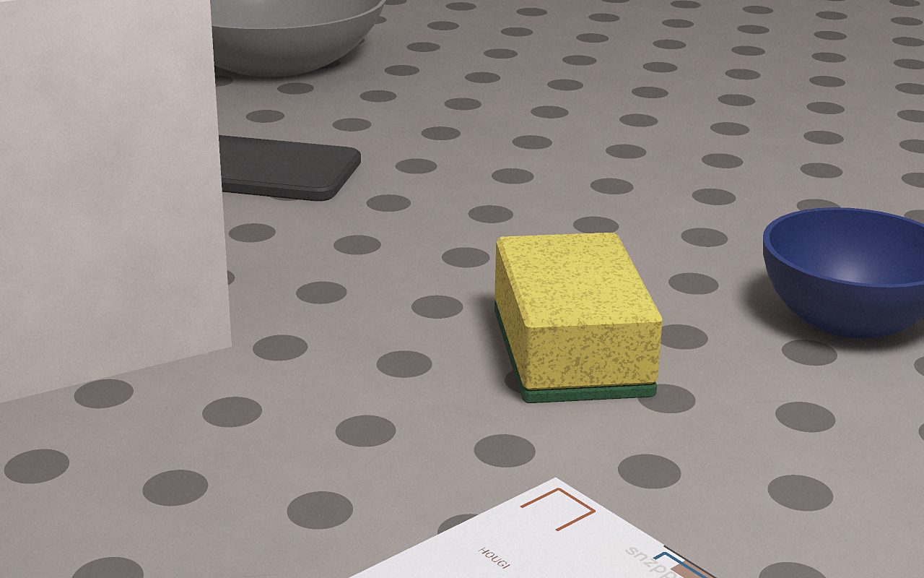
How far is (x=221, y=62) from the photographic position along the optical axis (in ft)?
3.283

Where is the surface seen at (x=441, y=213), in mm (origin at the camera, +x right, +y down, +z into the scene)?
(-11, -42, 811)

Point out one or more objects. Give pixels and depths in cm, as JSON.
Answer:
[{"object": "sponge", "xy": [576, 318], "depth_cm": 61.5}]

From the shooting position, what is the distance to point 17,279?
1.983 feet

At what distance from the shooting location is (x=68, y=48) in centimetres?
57.7

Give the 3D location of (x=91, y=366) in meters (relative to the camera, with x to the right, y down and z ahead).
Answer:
(-0.161, 0.034, 0.637)

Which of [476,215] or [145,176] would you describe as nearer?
[145,176]

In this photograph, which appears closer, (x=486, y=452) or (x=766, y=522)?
(x=766, y=522)

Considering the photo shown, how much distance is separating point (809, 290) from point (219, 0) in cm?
58.7

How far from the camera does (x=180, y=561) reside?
525mm

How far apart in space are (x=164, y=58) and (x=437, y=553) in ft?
0.844

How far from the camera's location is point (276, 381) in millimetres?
642

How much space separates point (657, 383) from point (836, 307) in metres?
0.089

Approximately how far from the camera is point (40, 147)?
1.926 feet

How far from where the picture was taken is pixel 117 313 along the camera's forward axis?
634 mm

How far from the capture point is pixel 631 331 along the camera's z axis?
2.026 feet

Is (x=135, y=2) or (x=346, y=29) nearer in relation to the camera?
(x=135, y=2)

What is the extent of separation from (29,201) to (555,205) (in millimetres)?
323
